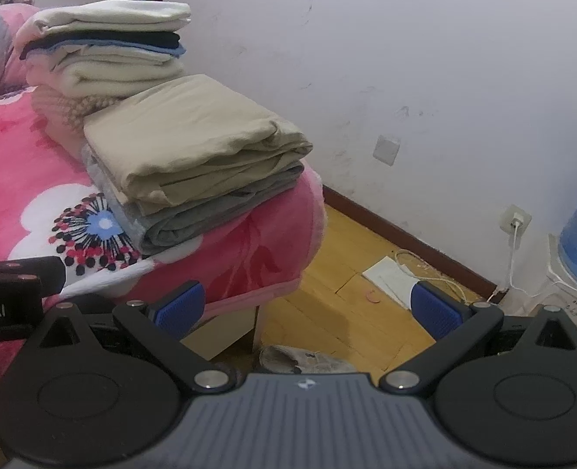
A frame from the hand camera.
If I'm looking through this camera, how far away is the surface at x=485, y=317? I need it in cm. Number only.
7.6

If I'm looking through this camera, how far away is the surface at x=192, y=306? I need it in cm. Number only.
12.5

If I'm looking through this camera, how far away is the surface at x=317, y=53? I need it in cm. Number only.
115.9

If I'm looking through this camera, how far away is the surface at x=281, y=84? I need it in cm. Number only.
132.9

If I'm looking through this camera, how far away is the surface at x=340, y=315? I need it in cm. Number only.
96.7

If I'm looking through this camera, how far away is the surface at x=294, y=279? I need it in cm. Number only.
53.7

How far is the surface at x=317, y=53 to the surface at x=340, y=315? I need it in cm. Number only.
98.7

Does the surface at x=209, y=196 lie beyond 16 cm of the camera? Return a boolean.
True

